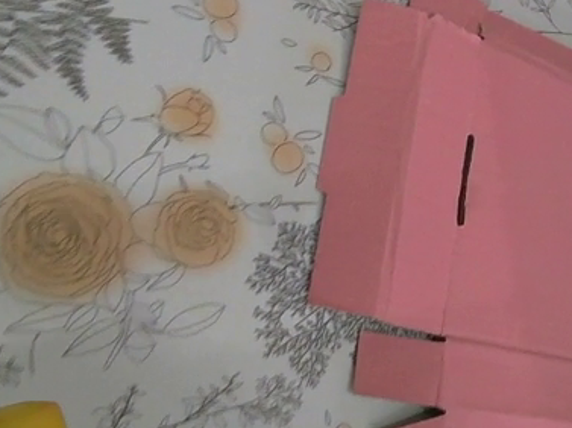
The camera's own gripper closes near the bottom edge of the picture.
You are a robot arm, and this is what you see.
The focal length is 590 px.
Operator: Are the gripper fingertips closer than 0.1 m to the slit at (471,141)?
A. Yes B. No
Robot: B. No
